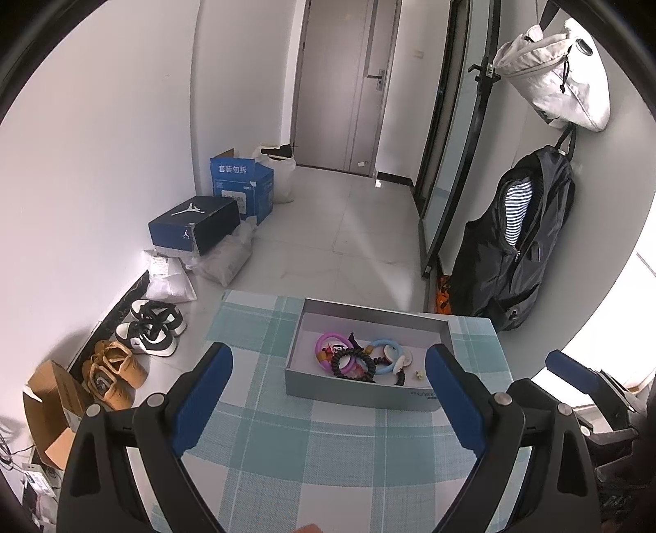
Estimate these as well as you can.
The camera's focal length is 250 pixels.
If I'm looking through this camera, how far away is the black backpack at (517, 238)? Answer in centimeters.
The range from the camera to the black backpack at (517, 238) is 40.1 centimeters.
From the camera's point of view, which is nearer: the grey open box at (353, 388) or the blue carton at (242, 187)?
The nearer to the camera, of the grey open box at (353, 388) and the blue carton at (242, 187), is the grey open box.
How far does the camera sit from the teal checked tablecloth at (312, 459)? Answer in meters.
In this image, the depth of the teal checked tablecloth at (312, 459) is roughly 0.207 meters.
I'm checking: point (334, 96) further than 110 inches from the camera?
No.
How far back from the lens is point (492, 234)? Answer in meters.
Point (492, 234) lies at roughly 0.390 meters from the camera.
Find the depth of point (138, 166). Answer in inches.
The distance from the camera to point (138, 166) is 26.8 inches.
